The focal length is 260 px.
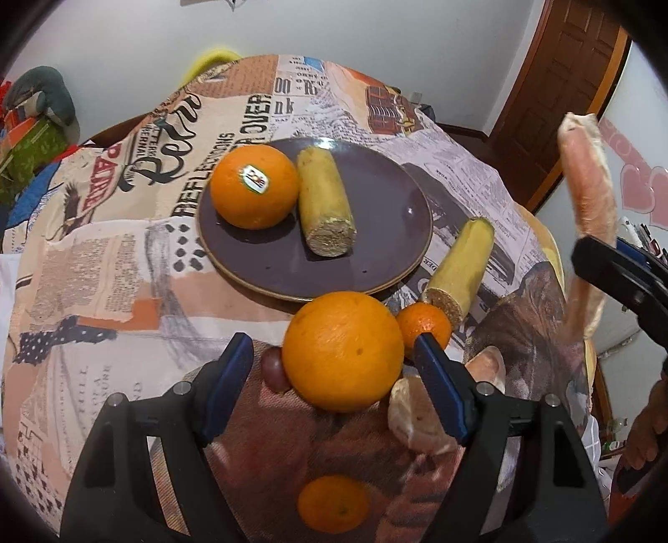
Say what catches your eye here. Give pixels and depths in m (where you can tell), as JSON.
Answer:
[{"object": "small tangerine", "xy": [424, 323], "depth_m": 0.134}, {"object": "newspaper-print cloth", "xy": [104, 267]}, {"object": "large orange", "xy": [342, 351], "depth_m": 0.107}, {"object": "wedge", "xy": [589, 200]}, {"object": "dark plate", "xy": [375, 259], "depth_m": 0.185}, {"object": "dark grape", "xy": [274, 369], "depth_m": 0.127}]

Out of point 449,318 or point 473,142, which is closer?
point 449,318

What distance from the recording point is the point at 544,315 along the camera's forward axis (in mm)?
200

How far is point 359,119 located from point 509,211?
0.852 ft

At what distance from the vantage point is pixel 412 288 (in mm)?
179

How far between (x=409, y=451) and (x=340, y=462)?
40mm

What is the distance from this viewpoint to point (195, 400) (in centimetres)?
6.5

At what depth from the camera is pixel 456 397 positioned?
0.068 meters

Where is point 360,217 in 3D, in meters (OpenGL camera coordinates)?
(0.021, 0.043, -0.209)

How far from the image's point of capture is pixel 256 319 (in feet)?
0.505

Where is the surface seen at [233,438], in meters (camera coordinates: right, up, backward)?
(-0.054, -0.090, -0.107)

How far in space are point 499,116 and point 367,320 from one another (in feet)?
7.851

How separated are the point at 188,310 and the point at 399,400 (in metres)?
0.134

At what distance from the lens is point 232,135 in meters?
0.315

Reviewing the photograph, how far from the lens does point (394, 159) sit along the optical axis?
10.77 inches

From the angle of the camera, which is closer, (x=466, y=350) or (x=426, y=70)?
(x=466, y=350)

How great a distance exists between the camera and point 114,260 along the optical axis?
145 millimetres
